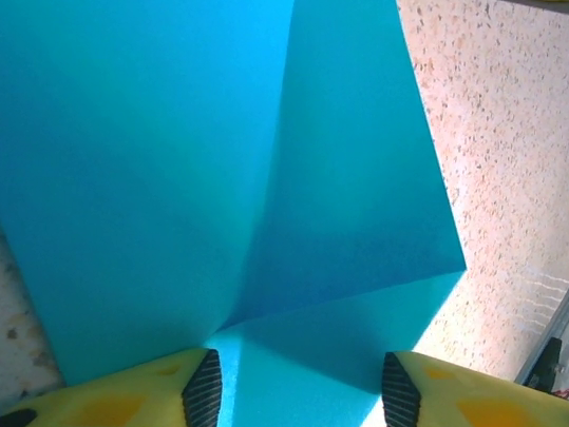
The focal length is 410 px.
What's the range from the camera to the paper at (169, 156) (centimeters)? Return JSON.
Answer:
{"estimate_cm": 7.8}
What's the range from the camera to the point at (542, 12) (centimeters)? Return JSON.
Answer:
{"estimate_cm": 21.5}
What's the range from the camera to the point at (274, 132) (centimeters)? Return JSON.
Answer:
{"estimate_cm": 9.5}
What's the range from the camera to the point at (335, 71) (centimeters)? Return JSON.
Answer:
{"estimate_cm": 9.5}
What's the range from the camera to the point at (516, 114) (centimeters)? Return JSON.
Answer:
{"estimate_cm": 21.9}
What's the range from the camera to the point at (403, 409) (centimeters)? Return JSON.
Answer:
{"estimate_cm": 8.2}
